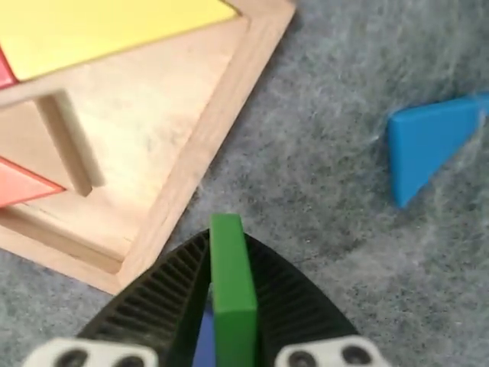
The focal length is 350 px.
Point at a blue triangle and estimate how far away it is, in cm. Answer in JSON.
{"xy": [428, 141], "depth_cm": 11.8}
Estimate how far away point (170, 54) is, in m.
0.11
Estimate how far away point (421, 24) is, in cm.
11.3
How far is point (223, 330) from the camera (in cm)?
8.8
